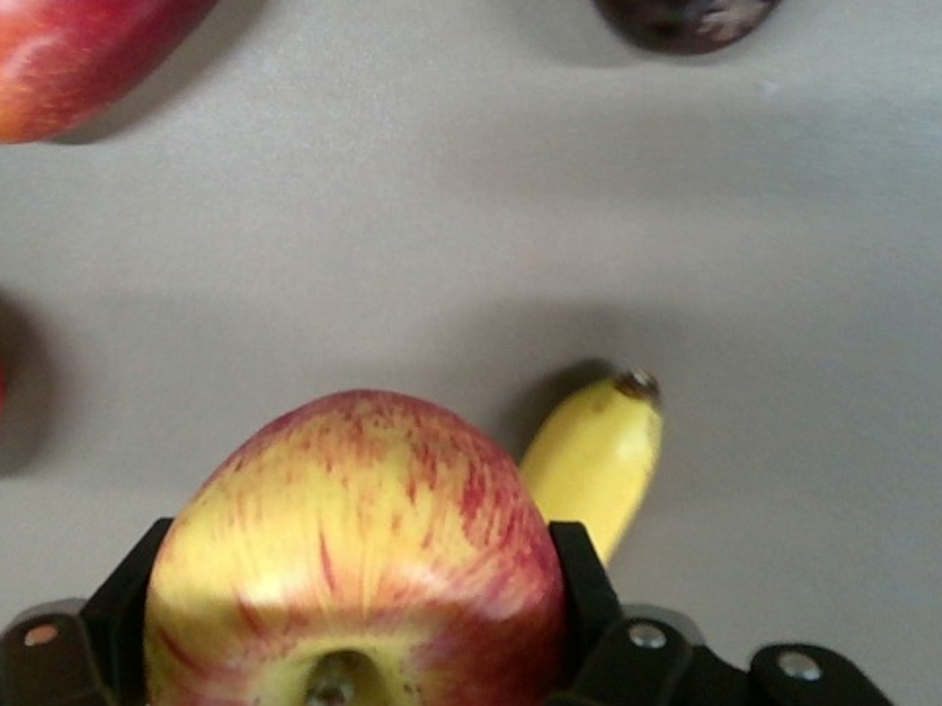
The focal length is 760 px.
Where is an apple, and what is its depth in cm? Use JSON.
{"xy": [355, 586], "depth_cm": 10.8}
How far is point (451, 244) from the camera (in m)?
0.257
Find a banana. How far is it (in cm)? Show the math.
Location: (589, 463)
Edges: (545, 422), (650, 481)
Apparent size = √((650 − 545)² + (481 − 422)²) = 120 px
Actual size ≈ 3.7 cm
Distance from the camera = focal length × actual size ÷ apparent size = 760 × 3.7 ÷ 120 = 23.4 cm
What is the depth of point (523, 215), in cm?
25.3
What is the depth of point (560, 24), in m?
0.239
